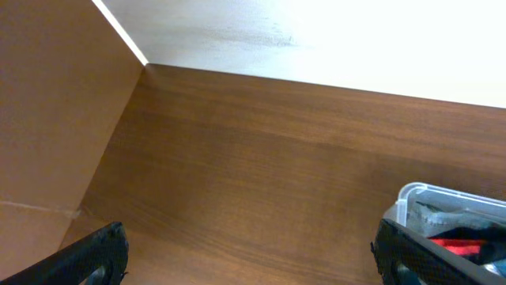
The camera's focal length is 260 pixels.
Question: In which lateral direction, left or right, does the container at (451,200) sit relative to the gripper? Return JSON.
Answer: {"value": "right"}

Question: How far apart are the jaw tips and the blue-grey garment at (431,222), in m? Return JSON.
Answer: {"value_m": 0.405}

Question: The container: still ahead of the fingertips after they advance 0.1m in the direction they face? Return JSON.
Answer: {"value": true}

